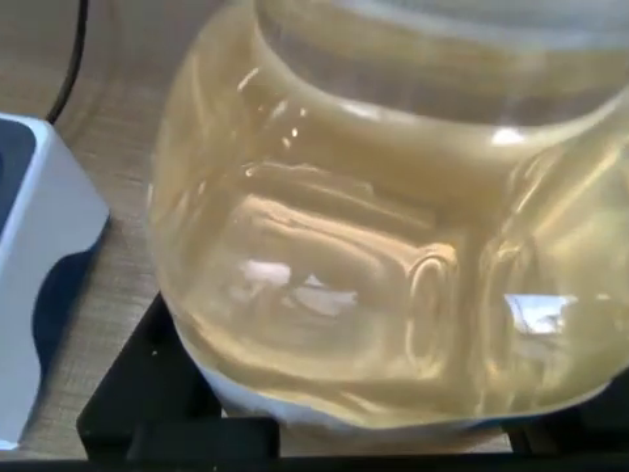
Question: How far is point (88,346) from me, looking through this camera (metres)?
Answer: roughly 0.181 m

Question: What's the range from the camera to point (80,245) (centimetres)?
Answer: roughly 18.1 cm

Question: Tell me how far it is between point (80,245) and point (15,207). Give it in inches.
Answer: roughly 1.9 in

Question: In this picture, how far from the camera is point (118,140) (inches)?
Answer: roughly 9.1 in

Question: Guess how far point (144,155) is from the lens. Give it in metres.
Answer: roughly 0.230 m

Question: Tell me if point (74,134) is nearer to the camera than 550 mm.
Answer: yes

